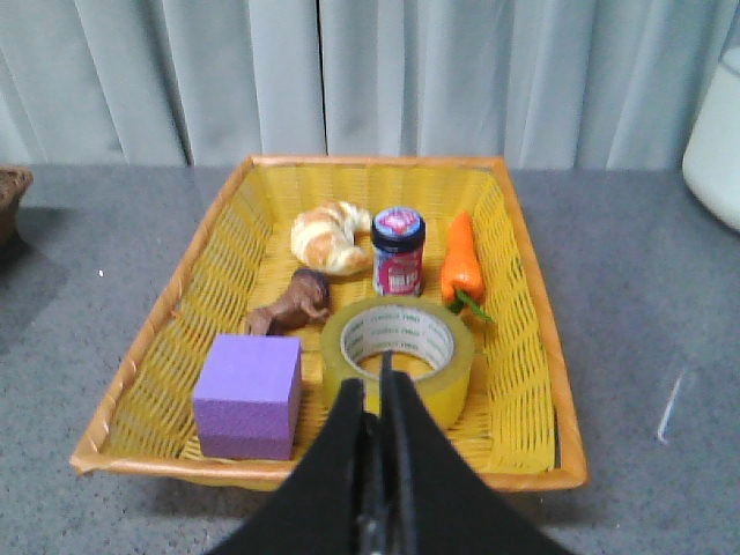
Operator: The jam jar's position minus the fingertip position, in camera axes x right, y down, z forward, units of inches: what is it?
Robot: (1.0, -1.7, 14.5)
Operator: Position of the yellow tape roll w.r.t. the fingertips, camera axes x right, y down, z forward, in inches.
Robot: (1.0, 1.6, 13.9)
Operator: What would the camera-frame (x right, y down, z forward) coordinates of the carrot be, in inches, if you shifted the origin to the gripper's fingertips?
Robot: (3.2, -1.3, 15.4)
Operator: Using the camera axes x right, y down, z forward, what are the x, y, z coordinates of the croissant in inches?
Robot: (-1.4, -1.0, 21.1)
